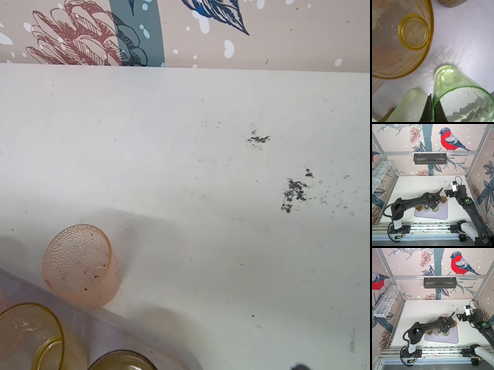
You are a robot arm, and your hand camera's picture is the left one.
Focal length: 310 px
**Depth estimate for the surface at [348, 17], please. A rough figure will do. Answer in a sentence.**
In this image, the depth of the surface at [348, 17] is roughly 48cm.

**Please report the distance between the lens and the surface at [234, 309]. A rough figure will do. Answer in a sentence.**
The range from the camera to the surface at [234, 309] is 34cm.

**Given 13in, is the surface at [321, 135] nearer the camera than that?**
no

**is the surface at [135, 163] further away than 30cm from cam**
yes

